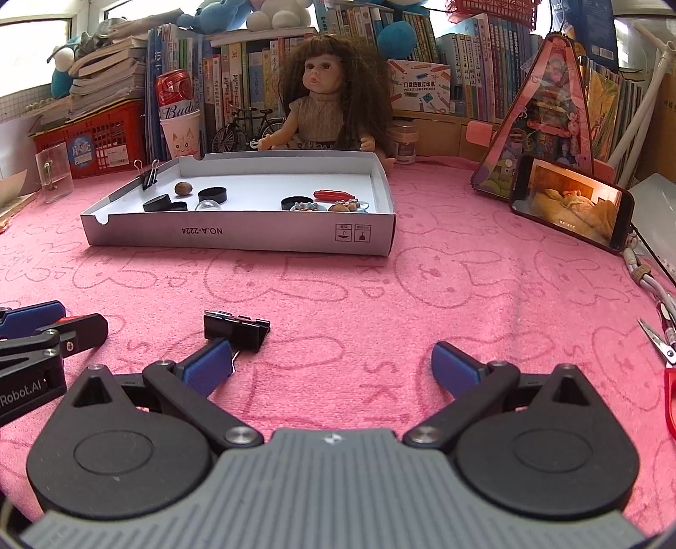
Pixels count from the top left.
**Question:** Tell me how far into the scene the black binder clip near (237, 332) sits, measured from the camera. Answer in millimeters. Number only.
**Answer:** 159

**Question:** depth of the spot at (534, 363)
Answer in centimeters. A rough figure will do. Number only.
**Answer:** 15

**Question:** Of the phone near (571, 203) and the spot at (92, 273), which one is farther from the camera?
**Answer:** phone near (571, 203)

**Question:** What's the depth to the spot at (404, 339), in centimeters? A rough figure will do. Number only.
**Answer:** 17

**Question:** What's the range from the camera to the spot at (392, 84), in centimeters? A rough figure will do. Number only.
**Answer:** 49

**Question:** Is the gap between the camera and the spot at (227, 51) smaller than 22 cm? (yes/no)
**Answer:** No.

